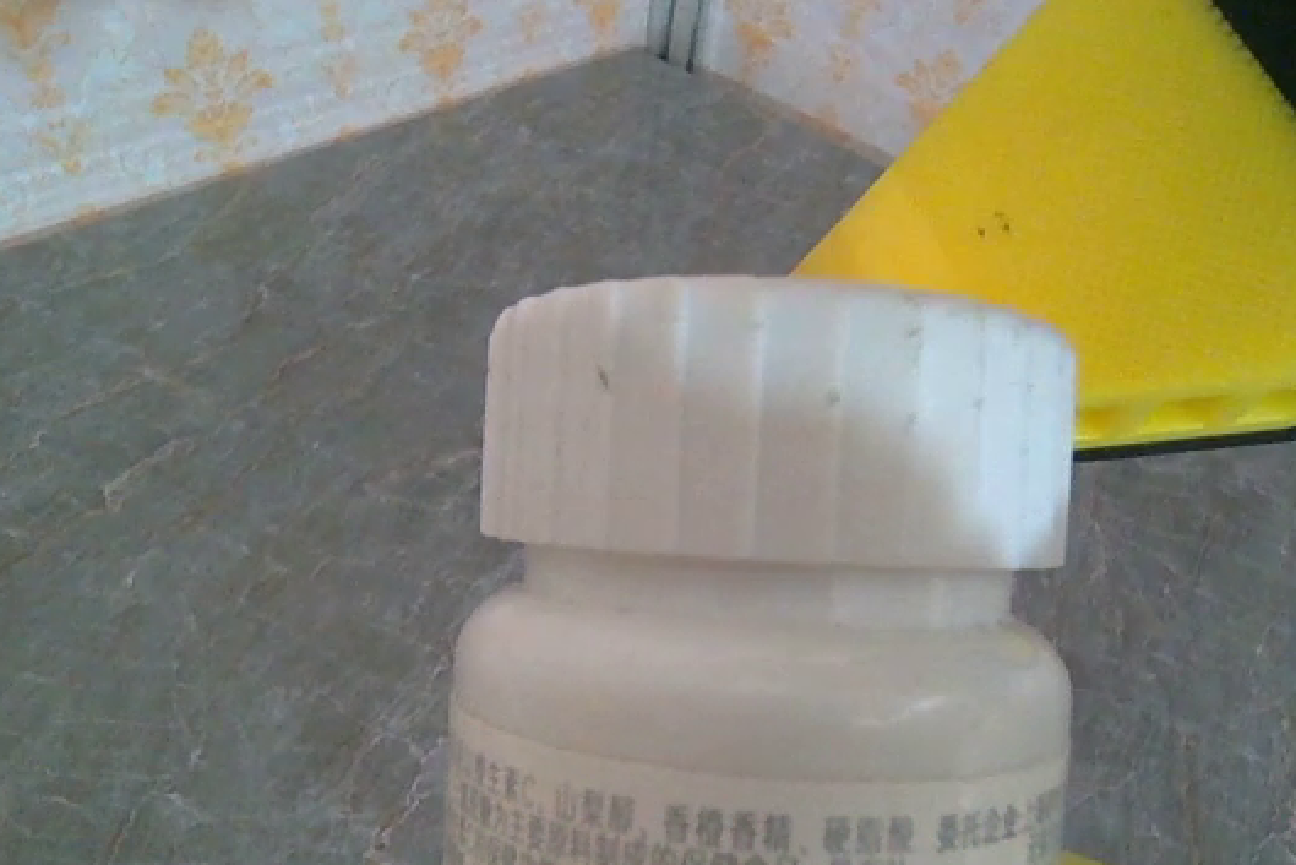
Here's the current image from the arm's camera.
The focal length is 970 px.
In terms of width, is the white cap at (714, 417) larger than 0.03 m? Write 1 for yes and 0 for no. 0
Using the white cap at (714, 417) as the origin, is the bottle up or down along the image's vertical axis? down
